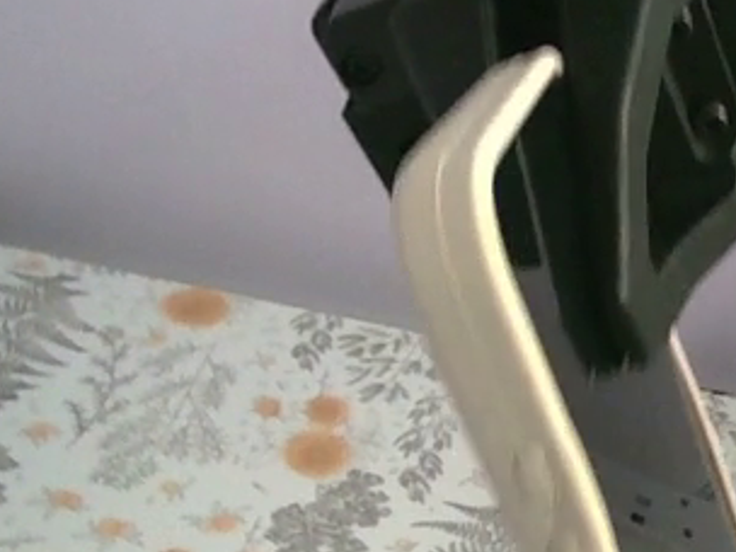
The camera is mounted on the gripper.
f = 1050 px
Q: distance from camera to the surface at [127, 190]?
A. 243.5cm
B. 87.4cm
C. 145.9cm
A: B. 87.4cm
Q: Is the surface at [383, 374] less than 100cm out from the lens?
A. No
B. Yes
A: B. Yes
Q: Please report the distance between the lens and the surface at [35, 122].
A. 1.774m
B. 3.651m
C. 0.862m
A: C. 0.862m
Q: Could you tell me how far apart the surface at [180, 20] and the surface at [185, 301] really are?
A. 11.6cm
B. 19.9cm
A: B. 19.9cm
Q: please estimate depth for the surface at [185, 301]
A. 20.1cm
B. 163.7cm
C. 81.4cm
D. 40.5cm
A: C. 81.4cm
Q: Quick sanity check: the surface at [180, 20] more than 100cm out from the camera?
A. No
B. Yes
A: A. No
